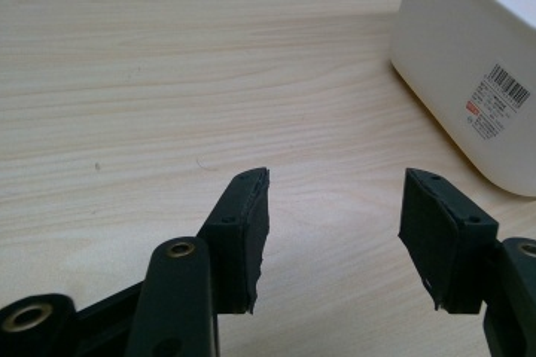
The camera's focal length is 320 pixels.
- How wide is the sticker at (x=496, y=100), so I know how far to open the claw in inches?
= 1.3
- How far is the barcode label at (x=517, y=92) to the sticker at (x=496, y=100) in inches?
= 0.5
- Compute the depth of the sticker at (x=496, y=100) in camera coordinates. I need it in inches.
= 6.6
